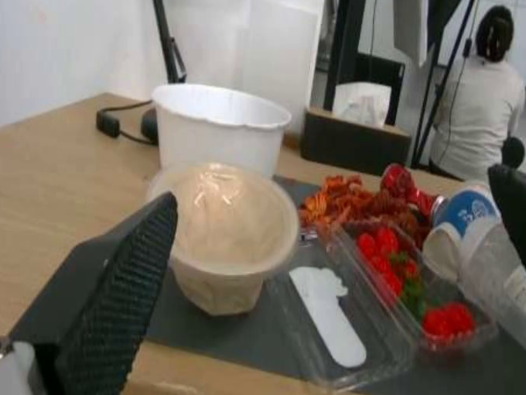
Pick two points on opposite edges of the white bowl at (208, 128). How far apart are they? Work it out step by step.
Physical size ≈ 18.2 cm
Edge pixels: (157, 124), (282, 135)
Size in the image = √((282 − 157)² + (135 − 124)²) = 125 px
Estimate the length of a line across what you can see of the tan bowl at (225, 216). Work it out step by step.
Physical size ≈ 15.9 cm
Edge pixels: (208, 164), (255, 303)
Size in the image = √((255 − 208)² + (303 − 164)²) = 147 px
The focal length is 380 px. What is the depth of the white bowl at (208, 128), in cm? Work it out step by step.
Distance = focal length × physical size / size in the image = 380 × 18.2 / 125 = 55.3 cm
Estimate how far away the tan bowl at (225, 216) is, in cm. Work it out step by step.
Distance = focal length × physical size / size in the image = 380 × 15.9 / 147 = 41.1 cm
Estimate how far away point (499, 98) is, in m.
2.00
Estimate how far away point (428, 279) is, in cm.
45.1
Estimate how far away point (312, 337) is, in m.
0.34
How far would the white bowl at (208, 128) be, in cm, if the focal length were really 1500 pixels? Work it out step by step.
Distance = focal length × physical size / size in the image = 1500 × 18.2 / 125 = 218.4 cm
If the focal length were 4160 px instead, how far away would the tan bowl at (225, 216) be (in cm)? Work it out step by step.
Distance = focal length × physical size / size in the image = 4160 × 15.9 / 147 = 450.0 cm
